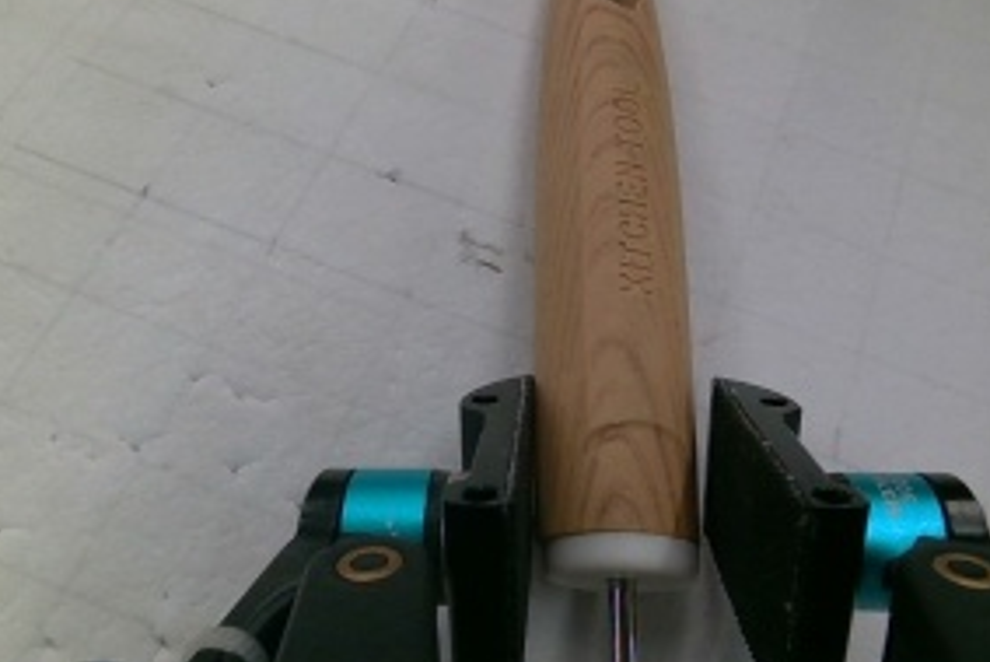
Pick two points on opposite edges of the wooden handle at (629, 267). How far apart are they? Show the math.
Actual size ≈ 1.9 cm
Edges: (537, 270), (684, 266)
Size in pixels = √((684 - 537)² + (270 - 266)²) = 147 px
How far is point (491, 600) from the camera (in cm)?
7.2
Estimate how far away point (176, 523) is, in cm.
10.6
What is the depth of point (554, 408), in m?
0.088
